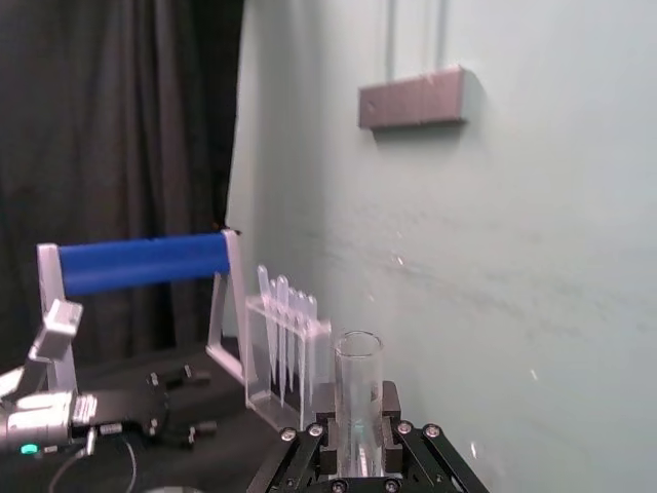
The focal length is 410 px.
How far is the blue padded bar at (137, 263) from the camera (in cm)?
60.5
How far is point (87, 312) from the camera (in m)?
1.14
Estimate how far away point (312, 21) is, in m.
1.16
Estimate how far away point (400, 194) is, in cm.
90.6
